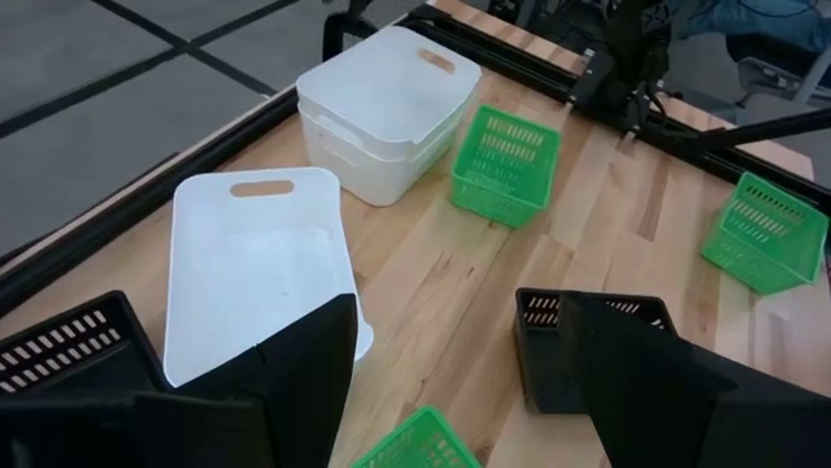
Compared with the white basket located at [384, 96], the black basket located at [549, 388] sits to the right in the photo.
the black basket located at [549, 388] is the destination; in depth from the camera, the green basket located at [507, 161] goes closer
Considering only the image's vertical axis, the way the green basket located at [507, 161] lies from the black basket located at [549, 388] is up.
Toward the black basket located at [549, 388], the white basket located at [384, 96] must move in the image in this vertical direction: down.
